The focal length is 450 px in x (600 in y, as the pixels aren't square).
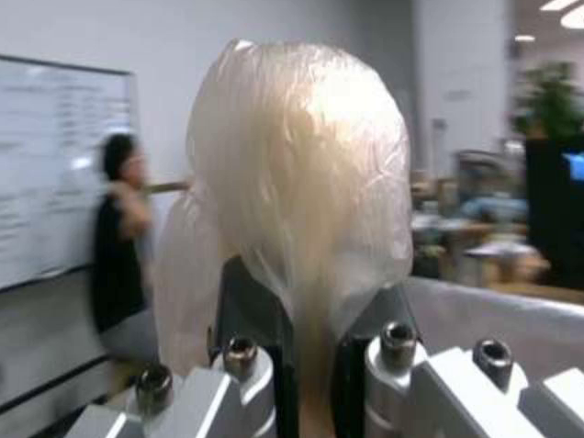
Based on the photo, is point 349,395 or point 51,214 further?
point 51,214

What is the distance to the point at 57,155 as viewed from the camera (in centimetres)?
208.8

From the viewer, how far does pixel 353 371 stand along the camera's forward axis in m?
0.112

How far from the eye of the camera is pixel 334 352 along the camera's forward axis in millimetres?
116

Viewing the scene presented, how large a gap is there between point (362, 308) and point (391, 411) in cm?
2.3

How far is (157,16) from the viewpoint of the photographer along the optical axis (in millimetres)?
2575

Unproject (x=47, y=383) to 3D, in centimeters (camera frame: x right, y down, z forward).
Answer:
(-121.6, 61.4, 213.0)

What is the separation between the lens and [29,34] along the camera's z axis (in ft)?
6.819

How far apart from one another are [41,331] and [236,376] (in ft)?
7.873

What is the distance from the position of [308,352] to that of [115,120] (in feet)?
7.929

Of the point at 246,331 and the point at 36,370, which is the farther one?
the point at 36,370

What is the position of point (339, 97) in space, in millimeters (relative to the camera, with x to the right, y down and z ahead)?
(13, -25, 125)

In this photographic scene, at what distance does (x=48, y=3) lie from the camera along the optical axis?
2145mm

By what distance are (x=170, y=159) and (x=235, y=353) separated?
256.9 cm

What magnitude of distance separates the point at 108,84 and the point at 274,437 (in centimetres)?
244.7

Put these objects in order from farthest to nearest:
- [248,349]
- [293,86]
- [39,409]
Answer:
[39,409] > [293,86] > [248,349]

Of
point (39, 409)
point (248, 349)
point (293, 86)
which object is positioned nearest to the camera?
point (248, 349)

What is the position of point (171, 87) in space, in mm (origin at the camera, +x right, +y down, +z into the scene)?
(-725, -588, 2615)

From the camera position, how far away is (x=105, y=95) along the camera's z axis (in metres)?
2.262

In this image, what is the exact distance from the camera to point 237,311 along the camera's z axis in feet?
0.367

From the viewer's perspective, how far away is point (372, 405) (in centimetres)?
10.3

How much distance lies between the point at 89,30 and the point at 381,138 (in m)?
2.535
